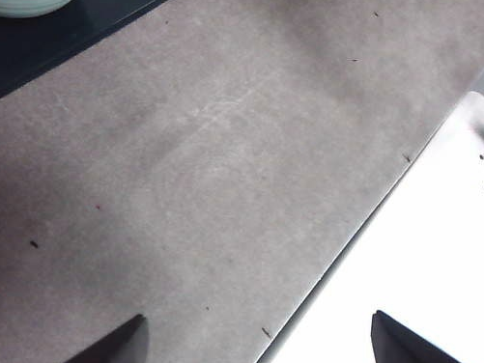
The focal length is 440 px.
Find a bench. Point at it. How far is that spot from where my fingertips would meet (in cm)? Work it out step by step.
Where the fingertips would meet: at (264, 325), depth ≈ 12.3 cm
Bench: at (236, 161), depth ≈ 33.3 cm
Ahead = object depth − fingertip depth = 33.3 − 12.3 = 21.0 cm
Right of the fingertips ≈ -2.0 cm
Down from the fingertips ≈ -7.4 cm
Distance = √(ahead² + right² + down²) = √(21.0² + (-2.0)² + (-7.4)²) = 22.4 cm
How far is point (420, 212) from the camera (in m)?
0.40
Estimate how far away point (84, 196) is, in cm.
27.9
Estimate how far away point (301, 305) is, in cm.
32.3
